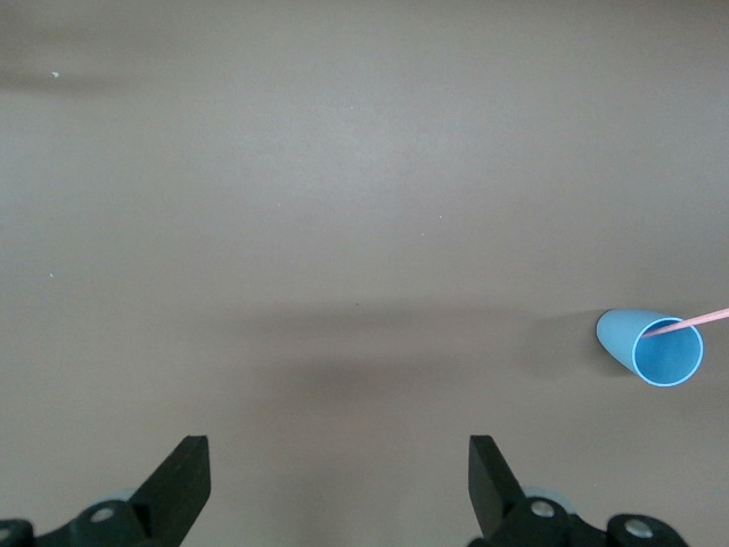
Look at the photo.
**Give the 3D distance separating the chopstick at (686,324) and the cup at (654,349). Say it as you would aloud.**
three inches

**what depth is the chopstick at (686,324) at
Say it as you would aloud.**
nineteen inches

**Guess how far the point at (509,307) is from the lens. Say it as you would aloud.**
twenty-three inches

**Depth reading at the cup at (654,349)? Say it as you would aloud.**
twenty-two inches

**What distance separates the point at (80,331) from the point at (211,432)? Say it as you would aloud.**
nine inches

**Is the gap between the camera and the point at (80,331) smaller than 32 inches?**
yes

